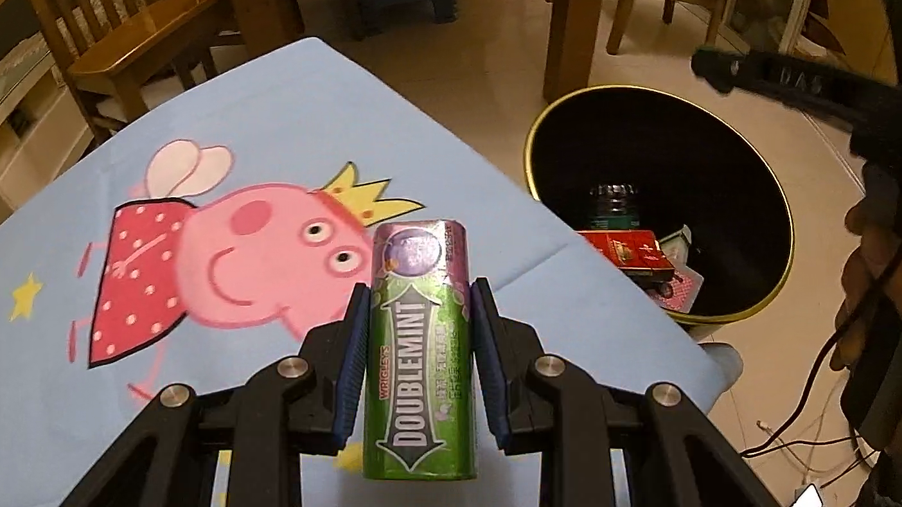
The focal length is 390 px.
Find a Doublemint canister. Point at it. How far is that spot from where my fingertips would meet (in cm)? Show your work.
Where the fingertips would meet: at (416, 299), depth ≈ 13.1 cm
Doublemint canister: at (419, 350), depth ≈ 9.5 cm
Ahead = object depth - fingertip depth = 9.5 - 13.1 = -3.6 cm
Right of the fingertips ≈ 0.1 cm
Down from the fingertips ≈ 0.4 cm
Distance = sqrt(ahead^2 + right^2 + down^2) = sqrt((-3.6)^2 + 0.1^2 + 0.4^2) = 3.6 cm
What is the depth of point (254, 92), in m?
0.326
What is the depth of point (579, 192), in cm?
38.8
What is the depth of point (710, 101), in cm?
101.7
